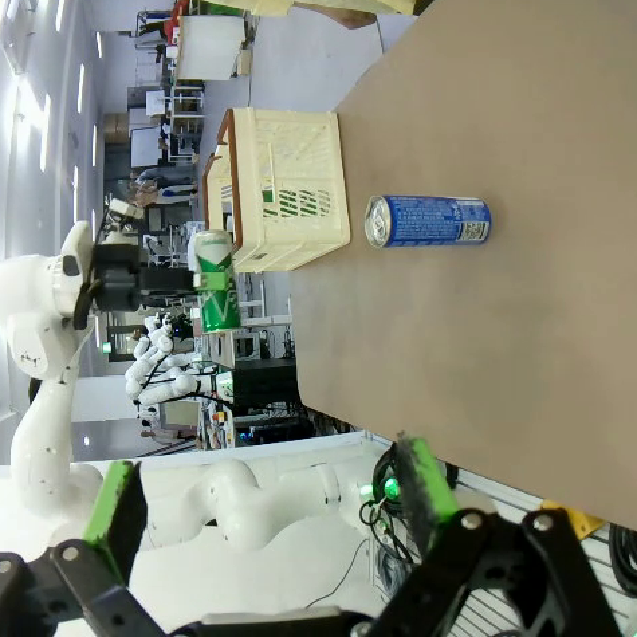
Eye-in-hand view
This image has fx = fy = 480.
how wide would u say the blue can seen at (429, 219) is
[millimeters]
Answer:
50 mm.
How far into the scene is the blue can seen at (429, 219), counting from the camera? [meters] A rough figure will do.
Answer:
0.46 m.
